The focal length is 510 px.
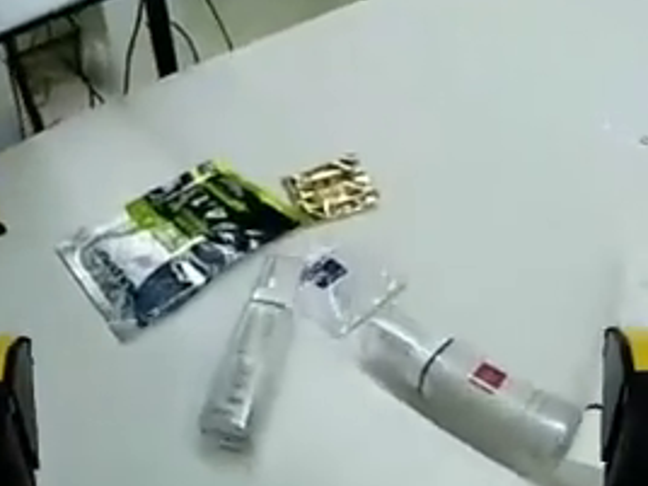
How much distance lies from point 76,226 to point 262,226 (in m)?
0.157

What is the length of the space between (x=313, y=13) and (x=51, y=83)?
5.019 feet

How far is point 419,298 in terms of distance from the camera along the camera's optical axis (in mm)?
326

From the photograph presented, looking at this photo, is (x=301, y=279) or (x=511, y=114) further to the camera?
(x=511, y=114)

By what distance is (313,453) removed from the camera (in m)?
0.254

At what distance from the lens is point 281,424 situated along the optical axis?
26.7 cm

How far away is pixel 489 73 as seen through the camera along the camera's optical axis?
1.794ft

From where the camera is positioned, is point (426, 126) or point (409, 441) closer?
point (409, 441)

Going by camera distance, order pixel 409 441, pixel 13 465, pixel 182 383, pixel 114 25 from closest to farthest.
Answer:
pixel 13 465 → pixel 409 441 → pixel 182 383 → pixel 114 25

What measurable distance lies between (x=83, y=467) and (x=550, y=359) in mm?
269

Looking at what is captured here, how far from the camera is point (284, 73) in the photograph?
567 millimetres

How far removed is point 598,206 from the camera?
371 mm

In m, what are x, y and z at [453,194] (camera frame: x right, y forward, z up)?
(0.102, 0.397, 0.036)

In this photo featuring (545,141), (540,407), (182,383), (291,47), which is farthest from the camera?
(291,47)

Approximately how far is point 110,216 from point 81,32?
2.076 metres

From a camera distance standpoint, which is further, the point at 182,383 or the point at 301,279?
the point at 301,279

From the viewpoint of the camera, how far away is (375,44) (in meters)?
0.621

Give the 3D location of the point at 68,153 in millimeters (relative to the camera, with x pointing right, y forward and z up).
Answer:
(-256, 464, 79)

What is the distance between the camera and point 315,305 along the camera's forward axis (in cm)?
32.6

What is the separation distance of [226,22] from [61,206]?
2604 millimetres

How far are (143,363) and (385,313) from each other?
14.8 centimetres

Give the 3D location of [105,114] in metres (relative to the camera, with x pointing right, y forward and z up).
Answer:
(-0.243, 0.516, 0.133)

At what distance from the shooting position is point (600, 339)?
0.936ft
